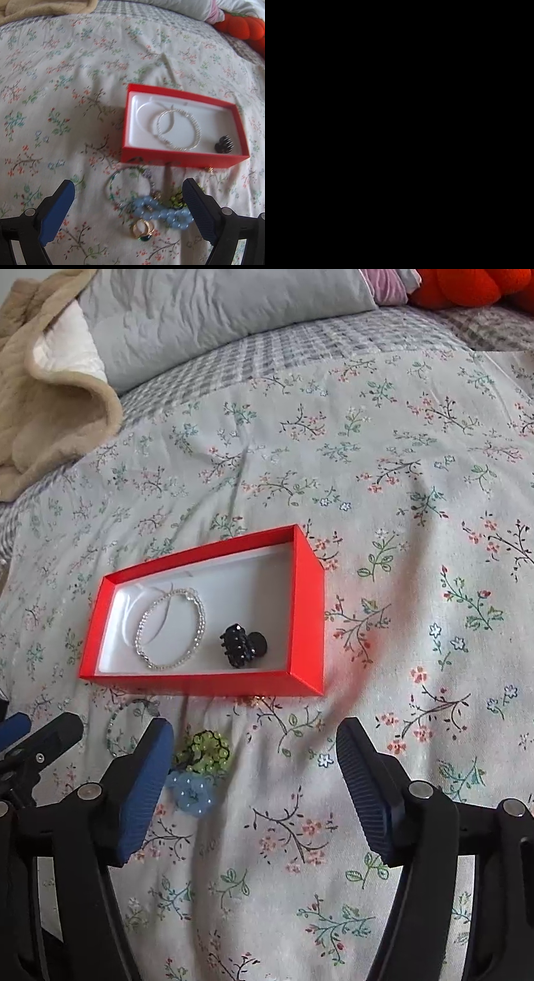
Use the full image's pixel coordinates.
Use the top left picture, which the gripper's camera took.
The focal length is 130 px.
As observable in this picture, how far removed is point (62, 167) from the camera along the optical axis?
0.582 feet

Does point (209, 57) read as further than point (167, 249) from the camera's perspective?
Yes

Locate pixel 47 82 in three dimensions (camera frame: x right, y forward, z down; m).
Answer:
(-0.159, 0.238, -0.095)

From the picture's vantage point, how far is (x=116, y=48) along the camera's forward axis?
342 mm

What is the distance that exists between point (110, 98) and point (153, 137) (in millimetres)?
105

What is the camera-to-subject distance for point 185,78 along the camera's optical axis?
11.64 inches

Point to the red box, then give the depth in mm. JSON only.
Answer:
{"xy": [180, 160], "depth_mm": 181}

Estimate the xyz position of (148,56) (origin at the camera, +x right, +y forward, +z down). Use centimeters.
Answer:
(4.3, 34.5, -19.5)

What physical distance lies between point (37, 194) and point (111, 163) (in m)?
0.112

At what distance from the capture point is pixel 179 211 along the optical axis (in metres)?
0.172

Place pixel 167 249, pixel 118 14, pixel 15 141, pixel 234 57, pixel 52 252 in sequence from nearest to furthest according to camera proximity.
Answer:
1. pixel 52 252
2. pixel 167 249
3. pixel 15 141
4. pixel 118 14
5. pixel 234 57

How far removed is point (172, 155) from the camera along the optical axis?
16.3 centimetres

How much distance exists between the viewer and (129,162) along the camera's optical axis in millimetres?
198

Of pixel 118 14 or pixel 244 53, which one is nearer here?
pixel 118 14

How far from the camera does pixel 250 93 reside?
0.374 metres

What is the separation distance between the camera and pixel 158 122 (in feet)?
0.651

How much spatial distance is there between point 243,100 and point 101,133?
0.360 metres

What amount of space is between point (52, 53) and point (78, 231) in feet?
1.243
